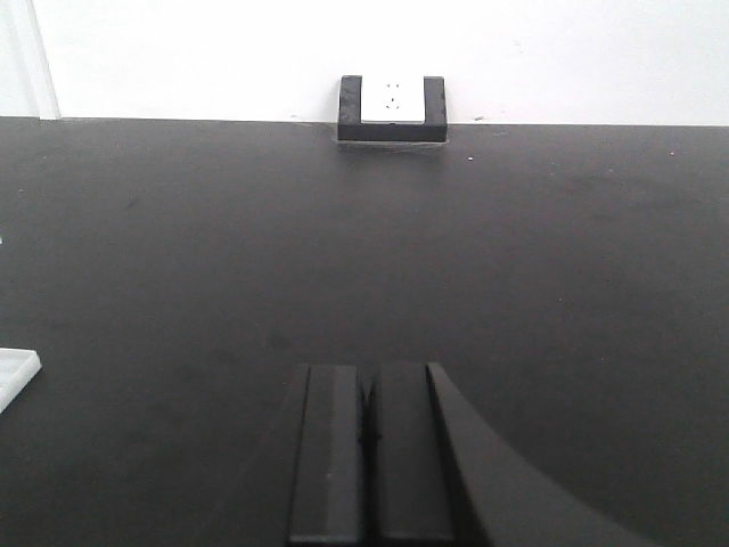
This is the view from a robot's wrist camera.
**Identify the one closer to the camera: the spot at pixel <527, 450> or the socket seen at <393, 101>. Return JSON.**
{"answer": "spot at pixel <527, 450>"}

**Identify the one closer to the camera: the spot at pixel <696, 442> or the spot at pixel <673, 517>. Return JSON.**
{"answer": "spot at pixel <673, 517>"}

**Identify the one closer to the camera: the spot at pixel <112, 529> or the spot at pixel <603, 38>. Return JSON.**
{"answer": "spot at pixel <112, 529>"}

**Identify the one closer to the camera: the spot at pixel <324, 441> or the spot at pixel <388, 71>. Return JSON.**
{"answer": "spot at pixel <324, 441>"}

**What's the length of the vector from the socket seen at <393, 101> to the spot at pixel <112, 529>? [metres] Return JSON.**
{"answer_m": 0.632}

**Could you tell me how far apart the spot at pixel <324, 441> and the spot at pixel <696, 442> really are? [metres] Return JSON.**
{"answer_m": 0.297}

